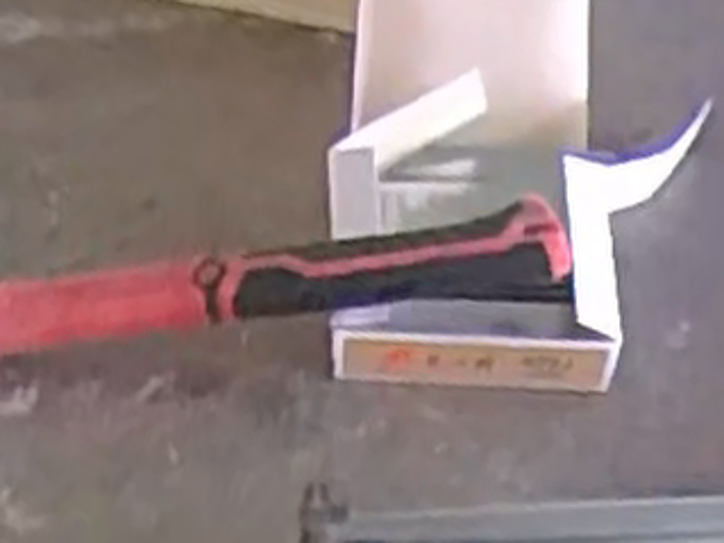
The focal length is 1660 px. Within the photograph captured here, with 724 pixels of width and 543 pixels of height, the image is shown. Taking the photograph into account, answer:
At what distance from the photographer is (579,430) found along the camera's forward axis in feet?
2.316

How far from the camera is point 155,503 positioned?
2.236 feet

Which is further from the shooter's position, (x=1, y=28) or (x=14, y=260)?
(x=1, y=28)

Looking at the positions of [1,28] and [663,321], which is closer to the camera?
[663,321]

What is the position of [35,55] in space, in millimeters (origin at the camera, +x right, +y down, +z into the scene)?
(-172, -114, 902)

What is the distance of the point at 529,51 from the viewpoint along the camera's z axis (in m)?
0.847

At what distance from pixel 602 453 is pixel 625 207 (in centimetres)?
14.1

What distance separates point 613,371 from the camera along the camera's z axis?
0.722 meters

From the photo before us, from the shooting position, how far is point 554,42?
853 millimetres

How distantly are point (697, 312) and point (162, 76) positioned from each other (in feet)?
1.042

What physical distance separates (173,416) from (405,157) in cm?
18.1

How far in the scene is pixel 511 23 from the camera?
2.803ft

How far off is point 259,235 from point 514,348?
0.163 m

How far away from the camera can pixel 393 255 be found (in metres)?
0.704

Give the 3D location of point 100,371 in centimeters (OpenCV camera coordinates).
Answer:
(-11.2, 4.3, 73.0)

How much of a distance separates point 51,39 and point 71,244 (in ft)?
0.545

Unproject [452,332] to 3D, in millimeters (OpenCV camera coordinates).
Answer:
(39, 26, 710)

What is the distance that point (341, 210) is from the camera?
78.4 cm

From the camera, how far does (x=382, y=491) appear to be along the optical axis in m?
0.704

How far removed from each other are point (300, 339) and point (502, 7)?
232 millimetres
